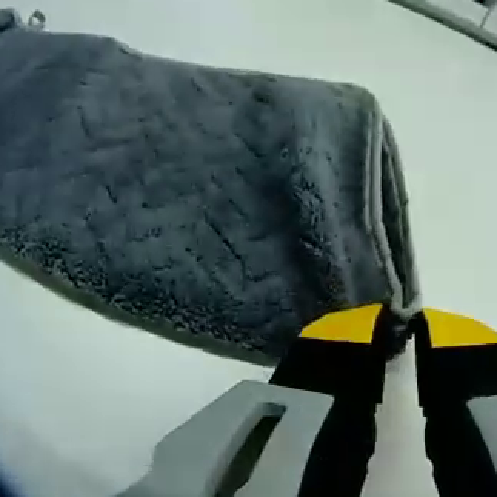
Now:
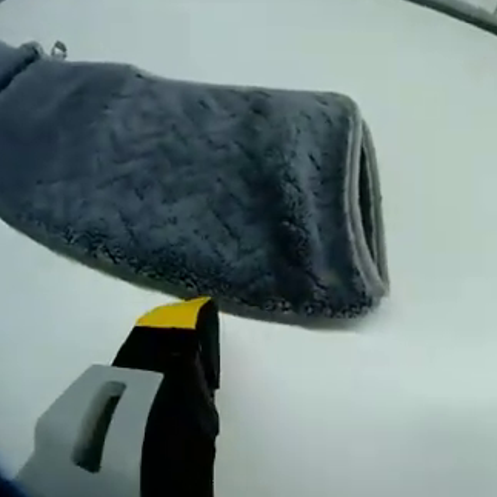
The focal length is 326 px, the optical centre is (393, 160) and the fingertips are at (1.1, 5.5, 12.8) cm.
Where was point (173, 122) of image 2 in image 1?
[159, 105]
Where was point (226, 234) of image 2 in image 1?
[227, 254]
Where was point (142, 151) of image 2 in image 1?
[120, 138]
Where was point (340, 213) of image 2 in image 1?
[364, 233]
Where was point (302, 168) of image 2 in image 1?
[321, 171]
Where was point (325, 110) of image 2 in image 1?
[341, 102]
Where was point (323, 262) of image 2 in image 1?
[355, 297]
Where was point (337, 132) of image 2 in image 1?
[355, 129]
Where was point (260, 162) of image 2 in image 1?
[269, 161]
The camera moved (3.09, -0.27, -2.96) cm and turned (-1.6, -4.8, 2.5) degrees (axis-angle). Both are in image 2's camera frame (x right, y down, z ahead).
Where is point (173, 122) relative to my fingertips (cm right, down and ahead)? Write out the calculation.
Match in image 1: (159, 105)
Lens distortion: large, but it has little effect on this depth
Without the rotation = (159, 105) rotated by (1.6, 4.8, -2.5) degrees = (195, 108)
Shift in x = 195 - 173 = 22 px
Pixels from centre = 195 - 393 = -198 px
Depth = (focal length * move right - pixels from centre * move ahead) / shift = (326 * 3.09 - (-198) * (-2.96)) / 22 = (1007.34 - 586.08) / 22 = 421.26 / 22 = 19.1 cm
Right of the camera: about -15.6 cm
Down from the camera: about -2.7 cm
From the fingertips = (right, down, depth) - fingertips = (-15.6, -2.7, 19.1) - (1.1, 5.5, 12.8) = (-16.7, -8.2, 6.3) cm
Is that point where the fingertips would close? no
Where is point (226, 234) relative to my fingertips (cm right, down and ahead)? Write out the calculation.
Match in image 1: (227, 254)
Lens distortion: too large to triangulate
Depth by eye: about 14.3 cm
Right of the camera: about -8.2 cm
Down from the camera: about 3.7 cm
From the fingertips = (right, down, depth) - fingertips = (-8.2, 3.7, 14.3) - (1.1, 5.5, 12.8) = (-9.3, -1.8, 1.5) cm
Is that point where the fingertips would close? no
